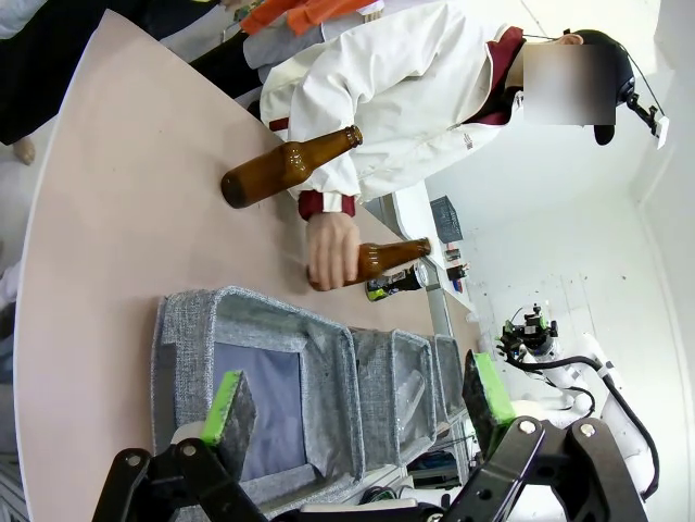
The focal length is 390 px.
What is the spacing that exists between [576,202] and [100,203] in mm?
3953

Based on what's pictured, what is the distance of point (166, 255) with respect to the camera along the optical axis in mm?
385

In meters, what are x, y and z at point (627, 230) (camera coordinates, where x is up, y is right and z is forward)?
(0.350, 2.623, 3.037)

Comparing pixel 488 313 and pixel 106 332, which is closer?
pixel 106 332

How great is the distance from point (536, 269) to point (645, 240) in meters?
1.138

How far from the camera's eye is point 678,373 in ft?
8.003

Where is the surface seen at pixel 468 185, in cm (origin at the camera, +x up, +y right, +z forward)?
(69.8, 102.9, 320.6)

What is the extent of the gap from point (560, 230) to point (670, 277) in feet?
3.907

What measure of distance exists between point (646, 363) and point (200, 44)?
158.58 inches

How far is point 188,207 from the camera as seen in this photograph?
0.432 metres

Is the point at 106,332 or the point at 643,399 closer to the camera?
the point at 106,332

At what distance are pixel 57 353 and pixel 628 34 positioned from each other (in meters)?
2.839

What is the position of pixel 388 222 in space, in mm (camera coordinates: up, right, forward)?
(156, 139, 1356)

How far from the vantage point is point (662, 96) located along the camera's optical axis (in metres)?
2.011

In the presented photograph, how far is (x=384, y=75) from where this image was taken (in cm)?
62.0

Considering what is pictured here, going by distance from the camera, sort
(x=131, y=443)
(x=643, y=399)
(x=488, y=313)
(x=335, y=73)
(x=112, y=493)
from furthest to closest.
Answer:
(x=488, y=313), (x=643, y=399), (x=335, y=73), (x=131, y=443), (x=112, y=493)

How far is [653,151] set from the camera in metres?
2.502

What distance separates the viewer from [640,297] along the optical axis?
2.828 metres

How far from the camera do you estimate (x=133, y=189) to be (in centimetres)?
35.9

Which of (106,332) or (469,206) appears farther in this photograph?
(469,206)

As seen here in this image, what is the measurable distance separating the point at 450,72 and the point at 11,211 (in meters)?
1.227

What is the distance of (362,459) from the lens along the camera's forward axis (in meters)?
0.489

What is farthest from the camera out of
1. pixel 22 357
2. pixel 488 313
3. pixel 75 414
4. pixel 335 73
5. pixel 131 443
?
pixel 488 313
